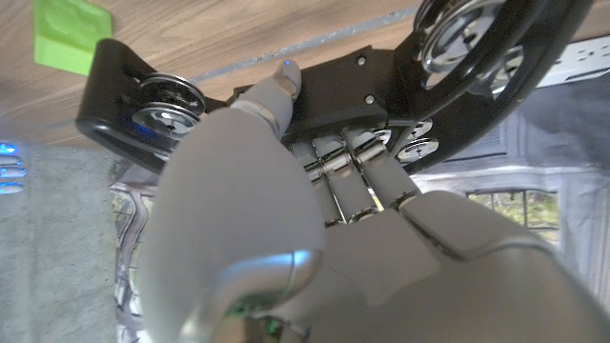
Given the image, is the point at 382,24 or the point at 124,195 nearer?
the point at 382,24

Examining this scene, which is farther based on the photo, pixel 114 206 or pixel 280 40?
pixel 114 206

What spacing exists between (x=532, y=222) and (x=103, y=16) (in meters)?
0.760

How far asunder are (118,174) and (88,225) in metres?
0.199

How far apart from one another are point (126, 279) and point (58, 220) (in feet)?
0.957

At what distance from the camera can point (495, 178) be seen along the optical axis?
0.452 m

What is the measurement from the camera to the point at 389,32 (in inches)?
12.12

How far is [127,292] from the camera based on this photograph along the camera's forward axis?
2.404 ft

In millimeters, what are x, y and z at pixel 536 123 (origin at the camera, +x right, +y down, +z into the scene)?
(462, -96, 415)

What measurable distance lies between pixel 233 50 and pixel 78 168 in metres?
0.866

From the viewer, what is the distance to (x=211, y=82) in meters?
0.402

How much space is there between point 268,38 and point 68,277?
1.022 m

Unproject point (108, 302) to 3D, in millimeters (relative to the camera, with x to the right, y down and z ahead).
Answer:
(-771, 464, 852)

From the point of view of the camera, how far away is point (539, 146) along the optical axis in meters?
0.410

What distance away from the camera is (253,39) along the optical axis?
0.966 ft

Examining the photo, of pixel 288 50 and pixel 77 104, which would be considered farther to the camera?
pixel 77 104

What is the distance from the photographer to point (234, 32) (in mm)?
280

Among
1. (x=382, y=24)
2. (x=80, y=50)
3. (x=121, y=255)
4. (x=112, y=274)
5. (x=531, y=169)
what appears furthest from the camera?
(x=112, y=274)

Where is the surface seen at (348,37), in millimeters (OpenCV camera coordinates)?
(71, -187, 309)

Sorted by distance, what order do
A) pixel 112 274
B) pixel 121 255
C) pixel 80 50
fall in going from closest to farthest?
1. pixel 80 50
2. pixel 121 255
3. pixel 112 274

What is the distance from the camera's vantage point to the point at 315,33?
0.297 m

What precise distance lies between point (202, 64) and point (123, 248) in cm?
75.4

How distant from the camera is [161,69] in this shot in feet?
1.140
